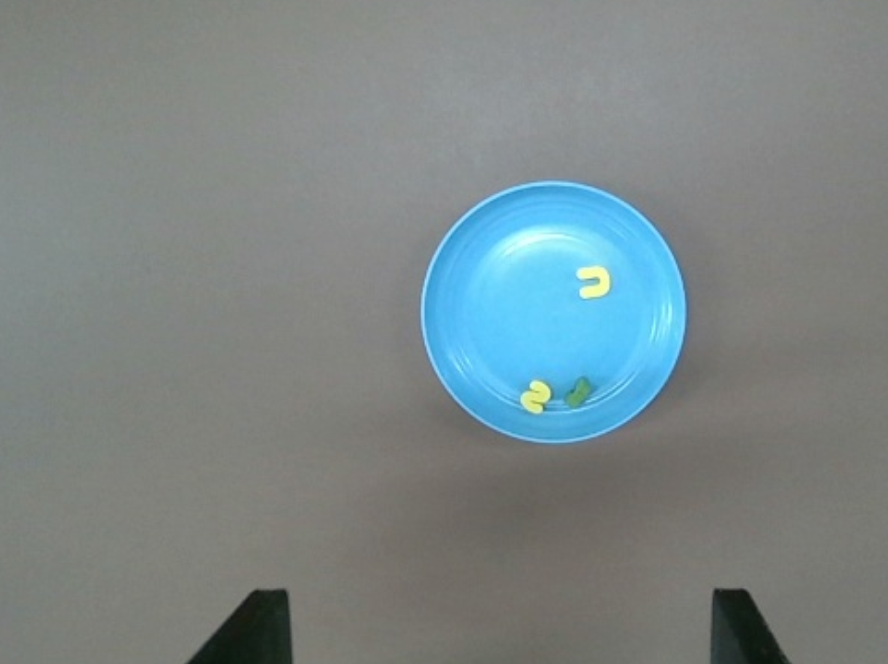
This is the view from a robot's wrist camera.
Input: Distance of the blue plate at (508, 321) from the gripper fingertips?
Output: 0.398 m
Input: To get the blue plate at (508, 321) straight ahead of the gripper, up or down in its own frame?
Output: up
